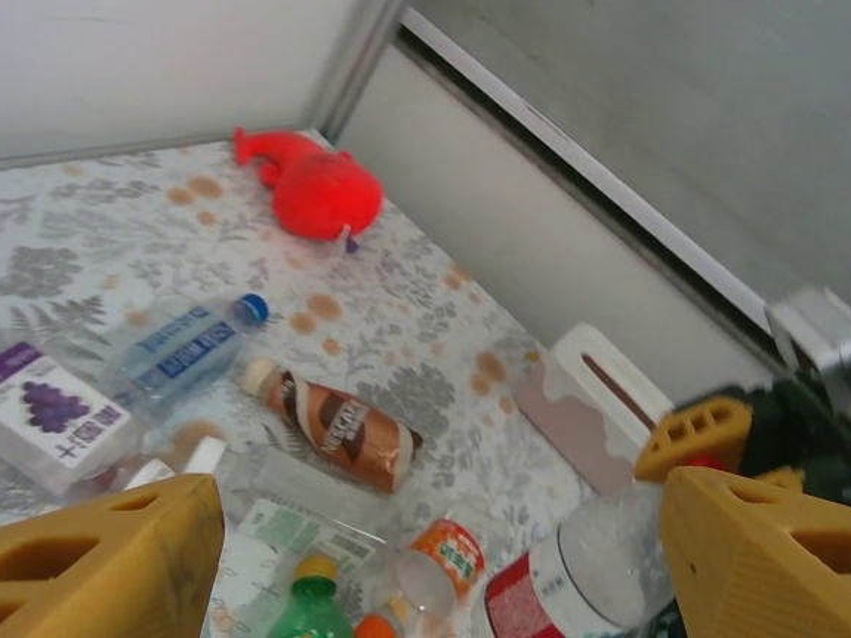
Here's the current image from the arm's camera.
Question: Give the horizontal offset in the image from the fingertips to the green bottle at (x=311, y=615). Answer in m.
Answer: left: 0.079

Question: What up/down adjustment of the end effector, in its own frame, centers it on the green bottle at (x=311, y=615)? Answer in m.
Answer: down: 0.281

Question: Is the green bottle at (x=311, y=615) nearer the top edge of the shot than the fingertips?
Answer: no

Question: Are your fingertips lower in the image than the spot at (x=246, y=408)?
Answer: yes

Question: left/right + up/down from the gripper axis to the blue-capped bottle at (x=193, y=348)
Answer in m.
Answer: left: 0.187 / down: 0.166

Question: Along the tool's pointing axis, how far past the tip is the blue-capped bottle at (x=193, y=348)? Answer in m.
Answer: 0.311

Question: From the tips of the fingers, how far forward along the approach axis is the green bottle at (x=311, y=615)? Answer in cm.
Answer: 17.5

